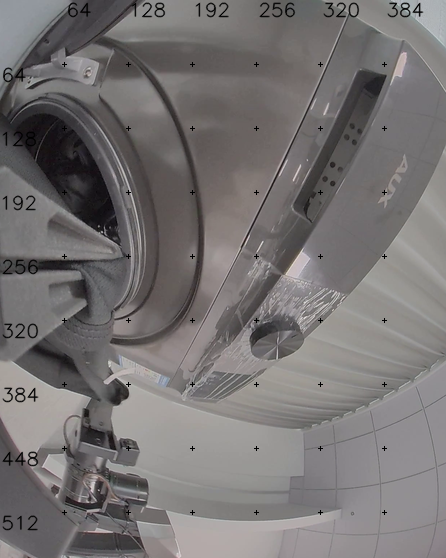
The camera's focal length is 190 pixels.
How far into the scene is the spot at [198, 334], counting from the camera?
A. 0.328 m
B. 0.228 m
B
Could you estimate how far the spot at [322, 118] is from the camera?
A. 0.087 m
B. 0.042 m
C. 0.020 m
A
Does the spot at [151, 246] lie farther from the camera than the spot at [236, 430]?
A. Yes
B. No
B
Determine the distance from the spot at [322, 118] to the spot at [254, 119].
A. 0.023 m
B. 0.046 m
B
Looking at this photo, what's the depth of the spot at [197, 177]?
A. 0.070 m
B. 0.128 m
B
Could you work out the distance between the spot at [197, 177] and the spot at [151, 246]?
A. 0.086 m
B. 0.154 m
A
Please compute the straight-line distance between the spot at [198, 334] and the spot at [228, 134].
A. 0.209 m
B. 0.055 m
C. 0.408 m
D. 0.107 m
A
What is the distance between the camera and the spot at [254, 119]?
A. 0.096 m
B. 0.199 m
A
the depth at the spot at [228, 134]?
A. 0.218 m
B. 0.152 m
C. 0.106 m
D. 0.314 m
C
